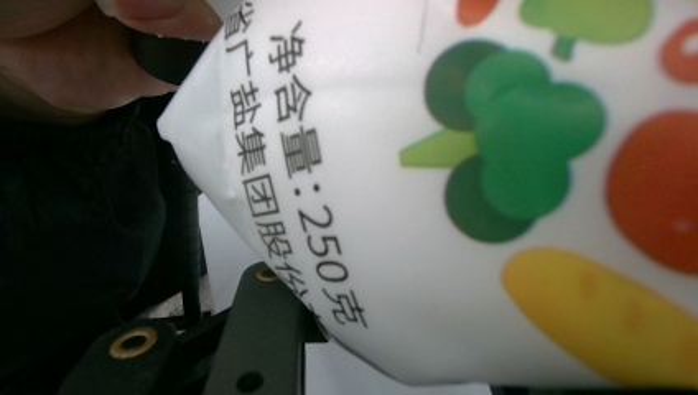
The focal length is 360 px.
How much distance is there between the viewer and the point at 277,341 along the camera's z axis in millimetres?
71

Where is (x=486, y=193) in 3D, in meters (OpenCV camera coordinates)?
(0.019, -0.001, 0.050)

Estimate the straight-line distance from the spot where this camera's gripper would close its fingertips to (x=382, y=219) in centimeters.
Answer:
5.5

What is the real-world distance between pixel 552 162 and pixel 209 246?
1.021ft

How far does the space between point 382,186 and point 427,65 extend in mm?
19

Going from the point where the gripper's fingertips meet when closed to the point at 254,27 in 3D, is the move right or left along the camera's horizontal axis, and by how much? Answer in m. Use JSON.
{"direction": "left", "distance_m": 0.026}

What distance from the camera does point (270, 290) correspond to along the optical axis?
0.279 feet

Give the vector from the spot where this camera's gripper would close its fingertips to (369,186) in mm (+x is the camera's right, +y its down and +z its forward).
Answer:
(-5, -8, -55)

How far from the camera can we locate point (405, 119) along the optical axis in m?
0.053

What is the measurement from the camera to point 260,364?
0.065 m

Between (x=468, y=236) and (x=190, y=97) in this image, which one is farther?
(x=190, y=97)

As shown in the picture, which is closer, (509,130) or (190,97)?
(509,130)

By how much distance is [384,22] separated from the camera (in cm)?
5.3

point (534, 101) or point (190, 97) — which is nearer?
point (534, 101)

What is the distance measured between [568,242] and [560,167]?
0.010 metres

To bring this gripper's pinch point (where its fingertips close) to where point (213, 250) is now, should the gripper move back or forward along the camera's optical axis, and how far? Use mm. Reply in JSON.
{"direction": "forward", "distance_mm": 196}

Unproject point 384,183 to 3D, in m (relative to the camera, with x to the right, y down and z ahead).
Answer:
(0.006, -0.002, 0.056)

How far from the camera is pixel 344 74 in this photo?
56 mm

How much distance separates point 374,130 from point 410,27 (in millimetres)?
16

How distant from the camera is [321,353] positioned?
7.36 inches

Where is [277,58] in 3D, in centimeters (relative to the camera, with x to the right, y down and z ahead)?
(-1.2, -2.4, 6.3)

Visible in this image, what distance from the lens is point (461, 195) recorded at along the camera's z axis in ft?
0.168

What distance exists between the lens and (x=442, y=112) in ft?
0.166

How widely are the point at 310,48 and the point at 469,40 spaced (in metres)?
0.025
